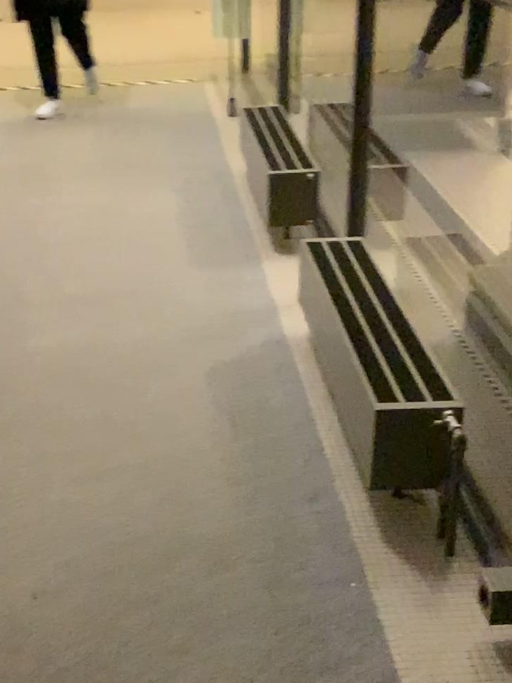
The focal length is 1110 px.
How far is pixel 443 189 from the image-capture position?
15.5ft

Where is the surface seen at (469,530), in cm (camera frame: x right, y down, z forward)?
(48, 43, 252)

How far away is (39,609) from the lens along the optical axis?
226 cm

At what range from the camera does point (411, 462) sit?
8.23ft

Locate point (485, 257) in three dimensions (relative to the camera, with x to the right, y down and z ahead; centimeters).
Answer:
(72, -26, 359)

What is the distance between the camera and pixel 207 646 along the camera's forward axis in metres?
2.16

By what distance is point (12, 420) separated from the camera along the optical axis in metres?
3.05

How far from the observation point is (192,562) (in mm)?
2412

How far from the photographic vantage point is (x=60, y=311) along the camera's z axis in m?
3.78

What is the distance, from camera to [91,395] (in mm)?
3192

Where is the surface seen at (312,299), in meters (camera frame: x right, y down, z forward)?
(0.15, -0.11, 3.03)

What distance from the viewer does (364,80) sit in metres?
3.72
